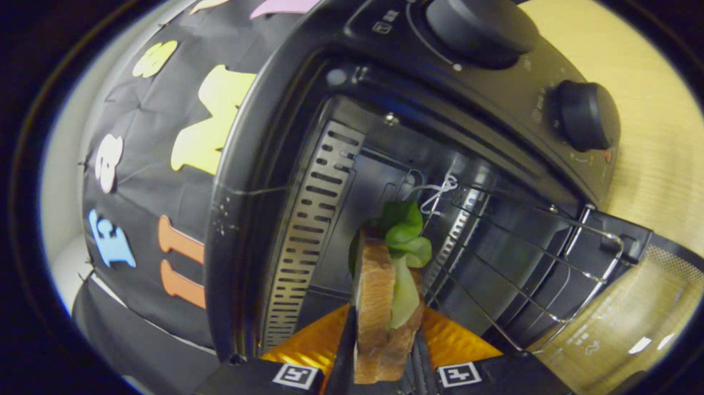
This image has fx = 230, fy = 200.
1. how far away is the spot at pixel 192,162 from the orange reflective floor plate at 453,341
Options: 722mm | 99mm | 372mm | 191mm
722mm
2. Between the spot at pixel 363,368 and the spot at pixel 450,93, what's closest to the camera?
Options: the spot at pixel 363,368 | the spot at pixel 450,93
the spot at pixel 450,93
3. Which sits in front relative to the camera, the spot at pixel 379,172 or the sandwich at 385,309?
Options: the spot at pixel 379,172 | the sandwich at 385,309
the sandwich at 385,309
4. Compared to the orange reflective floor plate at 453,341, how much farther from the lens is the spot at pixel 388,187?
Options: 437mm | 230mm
230mm
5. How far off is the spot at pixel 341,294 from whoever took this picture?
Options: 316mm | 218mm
316mm
